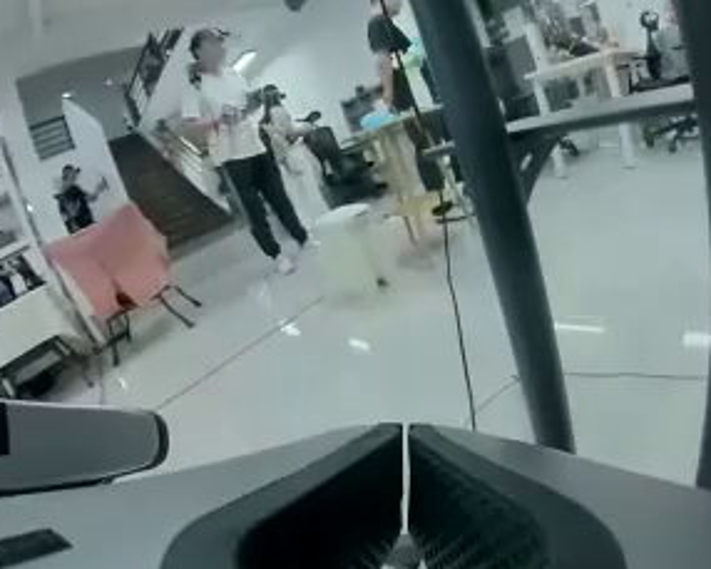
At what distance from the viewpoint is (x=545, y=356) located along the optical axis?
0.36m

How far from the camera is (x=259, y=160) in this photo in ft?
8.68

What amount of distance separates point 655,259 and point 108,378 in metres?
2.76

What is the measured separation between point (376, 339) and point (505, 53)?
293.7cm

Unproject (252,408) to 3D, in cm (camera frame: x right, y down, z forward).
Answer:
(-35.2, 42.2, 127.0)

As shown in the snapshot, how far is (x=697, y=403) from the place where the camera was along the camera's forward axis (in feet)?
1.84

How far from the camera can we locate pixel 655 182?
159.6 cm

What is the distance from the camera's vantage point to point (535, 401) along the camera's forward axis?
39.3 centimetres

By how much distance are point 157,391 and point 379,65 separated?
6.939ft

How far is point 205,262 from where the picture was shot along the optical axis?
364.1 cm

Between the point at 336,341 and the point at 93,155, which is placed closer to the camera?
the point at 336,341

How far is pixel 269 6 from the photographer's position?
383.3cm

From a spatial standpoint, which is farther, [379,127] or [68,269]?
[68,269]

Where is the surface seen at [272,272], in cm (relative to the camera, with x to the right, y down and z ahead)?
(-63.1, -8.9, 286.3)

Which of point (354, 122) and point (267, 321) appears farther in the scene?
point (354, 122)

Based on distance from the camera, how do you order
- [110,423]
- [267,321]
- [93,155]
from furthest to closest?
[93,155]
[267,321]
[110,423]

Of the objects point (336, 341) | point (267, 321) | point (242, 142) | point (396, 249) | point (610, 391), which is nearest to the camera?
point (610, 391)

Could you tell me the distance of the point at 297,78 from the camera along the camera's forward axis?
166.47 inches

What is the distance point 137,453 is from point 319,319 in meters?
1.61

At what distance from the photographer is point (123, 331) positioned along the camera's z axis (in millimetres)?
2767

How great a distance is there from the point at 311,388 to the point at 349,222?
2.360ft

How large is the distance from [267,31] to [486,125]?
4.88 metres

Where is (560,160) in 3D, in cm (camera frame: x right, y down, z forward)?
(141.9, -85.3, 227.8)
